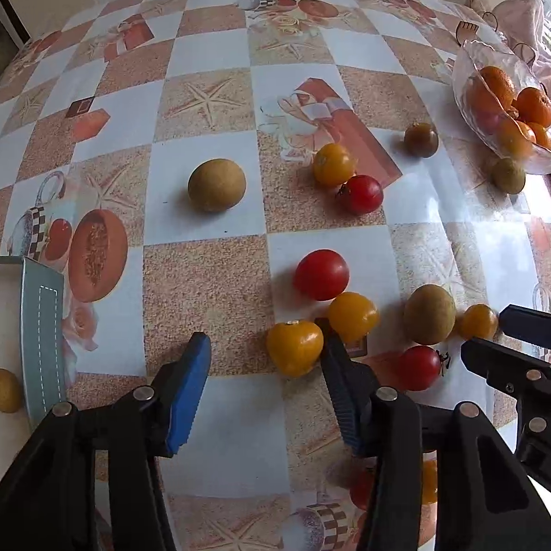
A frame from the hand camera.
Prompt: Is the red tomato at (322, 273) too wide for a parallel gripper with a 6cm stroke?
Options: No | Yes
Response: No

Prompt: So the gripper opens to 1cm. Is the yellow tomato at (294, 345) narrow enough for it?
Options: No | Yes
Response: No

